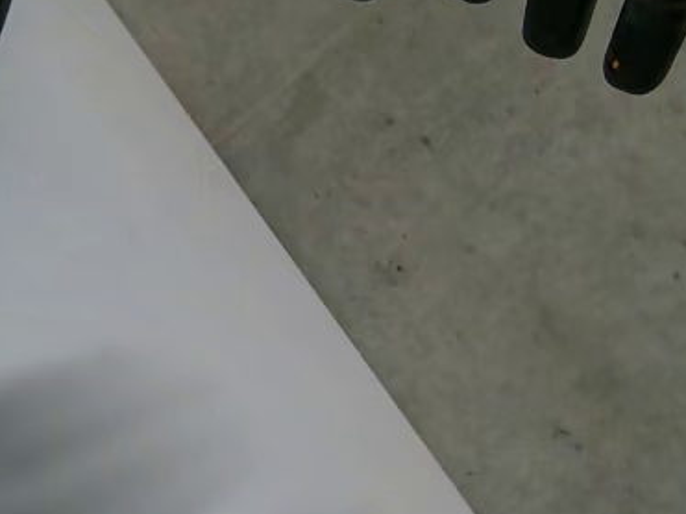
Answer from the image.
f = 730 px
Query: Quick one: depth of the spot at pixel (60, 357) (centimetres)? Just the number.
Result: 32.2
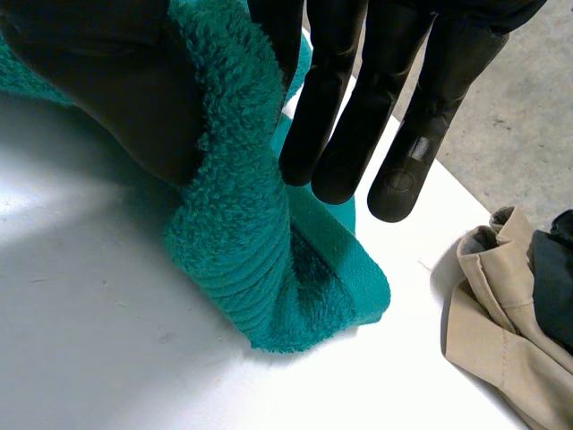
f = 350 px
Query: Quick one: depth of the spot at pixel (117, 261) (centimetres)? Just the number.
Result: 12.9
